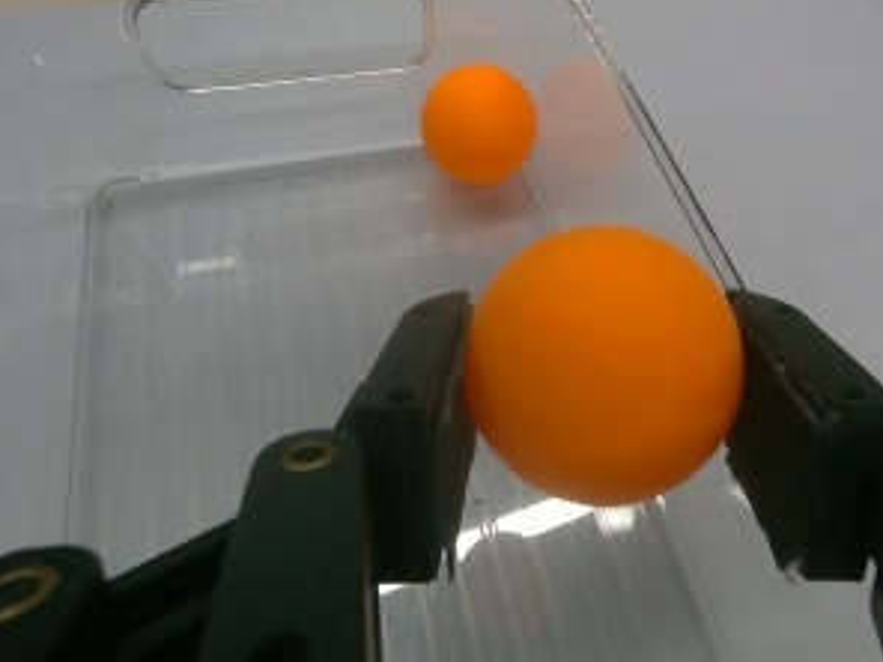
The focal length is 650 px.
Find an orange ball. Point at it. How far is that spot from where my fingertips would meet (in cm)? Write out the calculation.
Where the fingertips would meet: pixel (589, 347), depth ≈ 11.4 cm
Orange ball: pixel (607, 353), depth ≈ 7.2 cm
Forward = object depth − fingertip depth = 7.2 − 11.4 = -4.2 cm
Right of the fingertips ≈ -0.2 cm
Down from the fingertips ≈ -0.2 cm
Straight-line distance = √(forward² + right² + down²) = √((-4.2)² + (-0.2)² + (-0.2)²) = 4.2 cm
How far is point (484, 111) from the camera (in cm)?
21.1
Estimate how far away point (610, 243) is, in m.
0.080
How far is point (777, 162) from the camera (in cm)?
26.9
